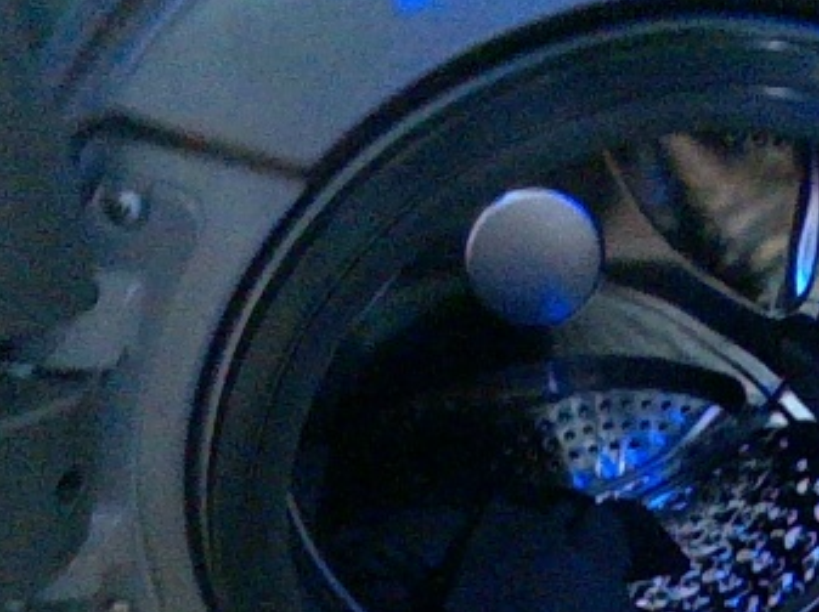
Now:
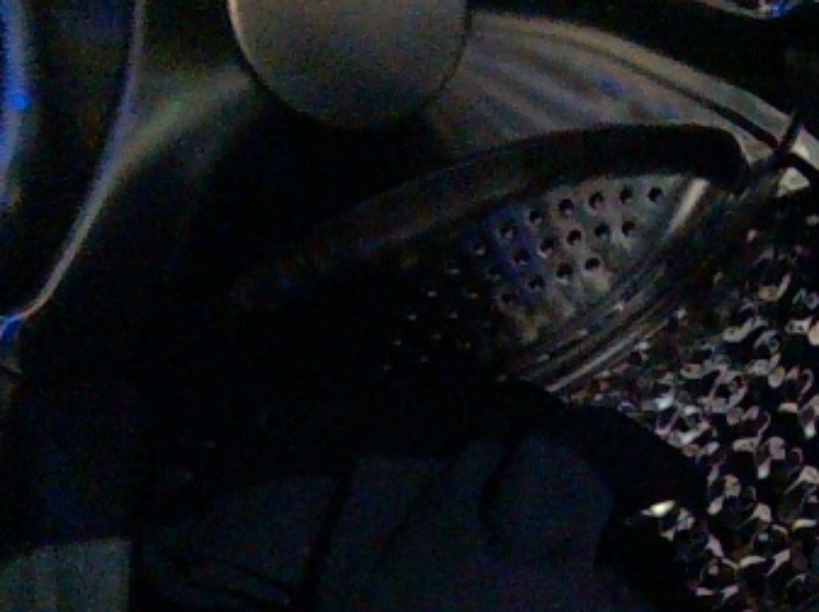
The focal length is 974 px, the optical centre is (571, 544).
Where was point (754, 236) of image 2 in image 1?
[746, 449]
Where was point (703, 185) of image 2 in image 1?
[717, 410]
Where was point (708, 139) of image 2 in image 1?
[725, 382]
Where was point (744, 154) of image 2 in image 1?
[747, 396]
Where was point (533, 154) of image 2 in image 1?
[610, 366]
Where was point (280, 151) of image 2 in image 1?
[458, 327]
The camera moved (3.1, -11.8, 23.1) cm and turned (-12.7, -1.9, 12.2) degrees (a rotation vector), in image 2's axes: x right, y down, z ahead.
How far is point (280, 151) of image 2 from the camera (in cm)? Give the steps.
Same point in image 1: (458, 327)
Lens distortion: small
Without the rotation = (458, 327) rotated by (12.7, 1.9, -12.2) degrees = (413, 116)
Disparity in x = 413 − 280 = 133 px
Pixels from centre = 413 − 571 = -158 px
Depth = (focal length × move right − pixels from centre × move ahead) / disparity = (974 × 3.1 − (-158) × 23.1) / 133 = (3019.4 − (-3649.8)) / 133 = 6669.2 / 133 = 50.1 cm
